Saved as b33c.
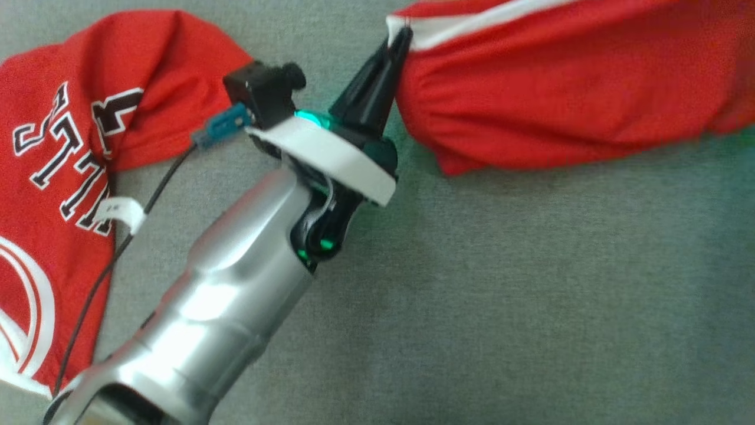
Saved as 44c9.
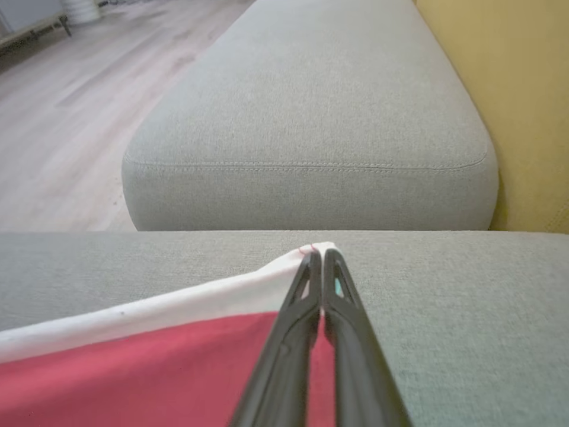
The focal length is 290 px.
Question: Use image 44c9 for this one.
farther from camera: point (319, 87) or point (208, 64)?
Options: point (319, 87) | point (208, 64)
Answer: point (208, 64)

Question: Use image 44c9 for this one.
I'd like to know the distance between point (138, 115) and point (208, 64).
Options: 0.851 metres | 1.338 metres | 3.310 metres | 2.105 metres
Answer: 0.851 metres

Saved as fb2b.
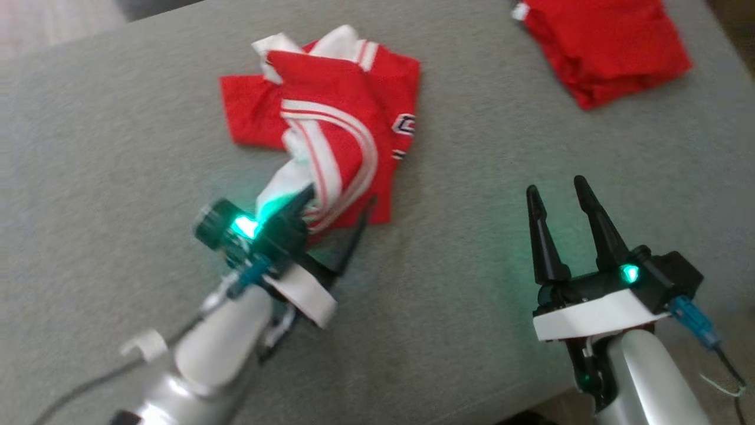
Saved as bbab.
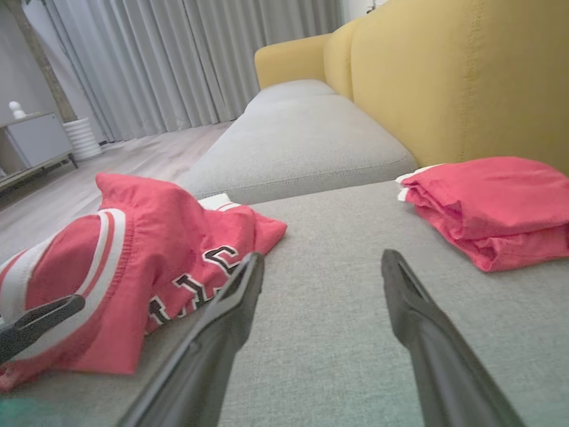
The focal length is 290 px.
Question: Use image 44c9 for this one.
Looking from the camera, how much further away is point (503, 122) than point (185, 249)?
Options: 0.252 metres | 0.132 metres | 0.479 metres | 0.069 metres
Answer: 0.132 metres

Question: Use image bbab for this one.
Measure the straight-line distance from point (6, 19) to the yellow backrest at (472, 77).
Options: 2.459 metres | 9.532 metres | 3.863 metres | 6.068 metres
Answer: 3.863 metres

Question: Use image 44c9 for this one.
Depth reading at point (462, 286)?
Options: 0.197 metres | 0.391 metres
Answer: 0.197 metres

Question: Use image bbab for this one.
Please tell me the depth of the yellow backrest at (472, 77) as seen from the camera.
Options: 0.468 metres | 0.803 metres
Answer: 0.468 metres

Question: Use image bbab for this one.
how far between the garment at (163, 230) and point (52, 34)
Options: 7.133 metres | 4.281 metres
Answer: 4.281 metres

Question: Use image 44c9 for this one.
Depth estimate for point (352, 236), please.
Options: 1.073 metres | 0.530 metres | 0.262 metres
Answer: 0.262 metres

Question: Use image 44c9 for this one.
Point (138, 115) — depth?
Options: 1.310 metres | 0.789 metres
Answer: 1.310 metres

